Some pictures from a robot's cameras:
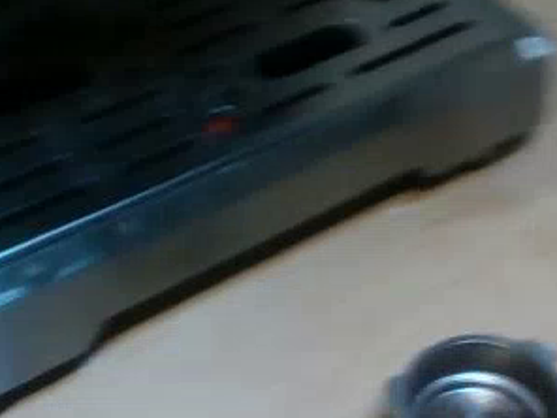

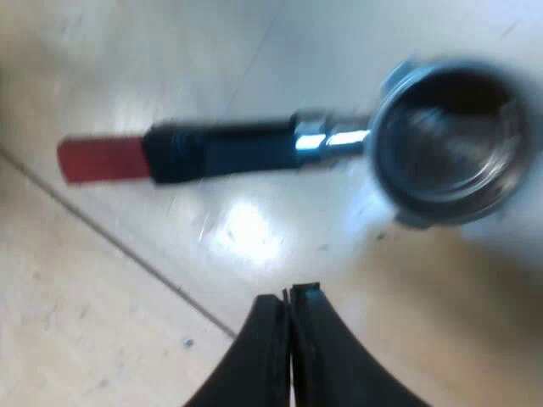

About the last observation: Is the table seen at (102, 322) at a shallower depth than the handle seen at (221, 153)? No
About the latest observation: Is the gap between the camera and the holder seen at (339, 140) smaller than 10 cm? No
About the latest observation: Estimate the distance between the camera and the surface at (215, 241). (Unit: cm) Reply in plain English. The surface at (215, 241) sits about 26.0 cm away.
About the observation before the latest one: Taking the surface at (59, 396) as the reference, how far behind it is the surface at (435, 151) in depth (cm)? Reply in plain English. Approximately 7.6 cm.
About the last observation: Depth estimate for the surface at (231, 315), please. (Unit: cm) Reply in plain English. That's 26.1 cm.
